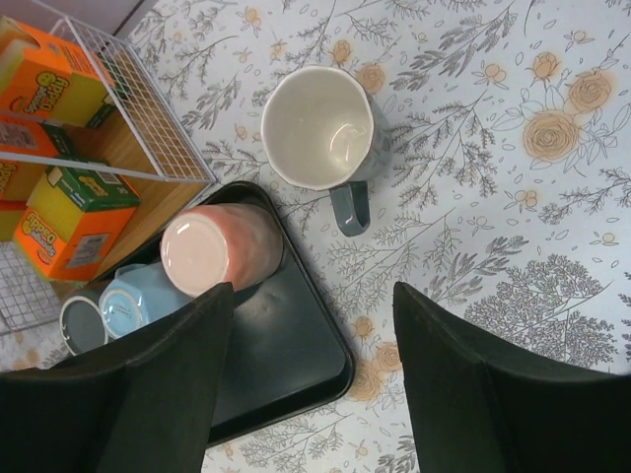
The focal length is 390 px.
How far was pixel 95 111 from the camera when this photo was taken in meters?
0.431

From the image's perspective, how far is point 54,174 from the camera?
40.0 centimetres

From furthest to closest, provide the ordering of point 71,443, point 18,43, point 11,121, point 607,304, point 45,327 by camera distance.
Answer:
point 45,327 > point 11,121 > point 18,43 > point 607,304 > point 71,443

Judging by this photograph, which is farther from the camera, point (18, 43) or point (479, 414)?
point (18, 43)

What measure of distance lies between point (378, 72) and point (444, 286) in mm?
204

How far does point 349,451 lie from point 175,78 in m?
0.448

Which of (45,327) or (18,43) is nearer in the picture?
(18,43)

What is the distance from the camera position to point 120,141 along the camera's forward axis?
1.479 feet

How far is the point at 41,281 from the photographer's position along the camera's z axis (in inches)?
21.52

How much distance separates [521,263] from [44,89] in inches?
18.42

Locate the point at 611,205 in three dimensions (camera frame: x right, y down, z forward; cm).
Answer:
(23.2, -2.8, 30.0)

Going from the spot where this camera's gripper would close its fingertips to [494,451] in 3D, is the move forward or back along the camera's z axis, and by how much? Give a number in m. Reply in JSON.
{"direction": "back", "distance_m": 0.083}

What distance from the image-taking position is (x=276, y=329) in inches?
16.42

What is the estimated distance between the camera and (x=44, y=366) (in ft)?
1.849

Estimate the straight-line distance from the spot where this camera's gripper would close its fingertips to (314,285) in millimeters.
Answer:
226

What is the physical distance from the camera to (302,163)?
0.992 ft

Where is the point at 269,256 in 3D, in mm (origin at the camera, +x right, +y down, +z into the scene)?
(-45, 15, 377)

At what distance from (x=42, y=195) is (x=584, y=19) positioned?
0.526m

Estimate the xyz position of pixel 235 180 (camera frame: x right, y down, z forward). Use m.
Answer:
(-0.087, -0.065, 0.417)

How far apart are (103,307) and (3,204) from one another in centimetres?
22.2

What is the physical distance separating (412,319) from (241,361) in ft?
1.165

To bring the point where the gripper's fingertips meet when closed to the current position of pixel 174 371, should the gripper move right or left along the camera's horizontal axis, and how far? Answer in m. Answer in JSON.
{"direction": "left", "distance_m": 0.031}

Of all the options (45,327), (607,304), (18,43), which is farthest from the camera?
(45,327)

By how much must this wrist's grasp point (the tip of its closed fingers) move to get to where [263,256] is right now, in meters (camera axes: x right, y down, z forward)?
(-0.048, -0.004, 0.217)

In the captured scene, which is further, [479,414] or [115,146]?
[115,146]

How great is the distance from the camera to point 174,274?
34.5cm

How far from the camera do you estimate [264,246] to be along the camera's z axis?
368mm
